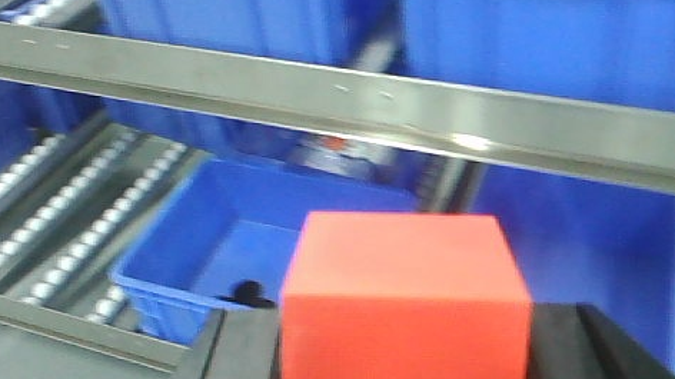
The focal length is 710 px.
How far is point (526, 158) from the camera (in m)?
0.807
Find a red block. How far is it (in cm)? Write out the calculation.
Location: (403, 358)
Edge pixels: (280, 356), (526, 361)
Size in the image = √((526 − 280)² + (361 − 356)²) = 246 px
True size ≈ 3.5 cm
Depth = focal length × true size ÷ size in the image = 710 × 3.5 ÷ 246 = 10.1 cm
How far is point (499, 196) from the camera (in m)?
1.513
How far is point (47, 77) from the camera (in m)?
0.995
